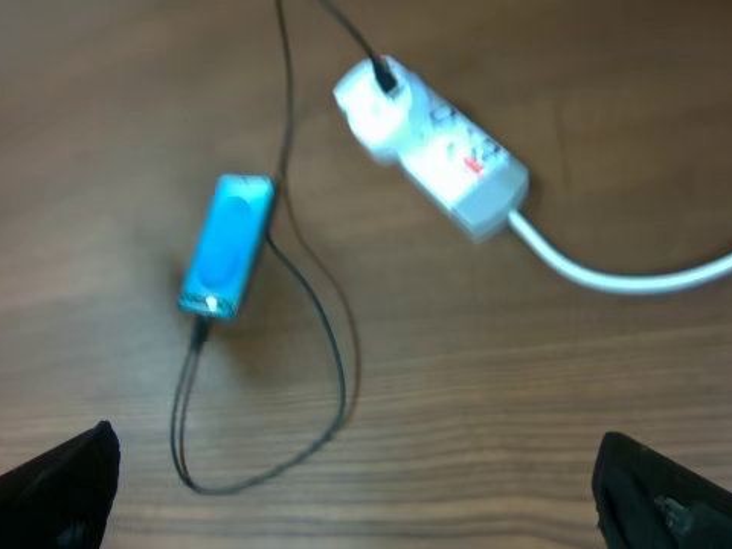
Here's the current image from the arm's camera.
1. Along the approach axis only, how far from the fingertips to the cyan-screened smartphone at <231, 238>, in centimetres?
38.6 centimetres
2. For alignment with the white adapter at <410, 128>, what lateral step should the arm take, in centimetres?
right 4.3 centimetres
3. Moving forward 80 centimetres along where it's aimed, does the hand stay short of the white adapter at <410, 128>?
nope
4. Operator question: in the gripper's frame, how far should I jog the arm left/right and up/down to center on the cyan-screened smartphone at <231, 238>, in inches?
left 5.0 inches / down 4.0 inches
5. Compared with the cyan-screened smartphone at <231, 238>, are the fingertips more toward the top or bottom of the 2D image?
bottom
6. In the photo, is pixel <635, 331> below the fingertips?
nope
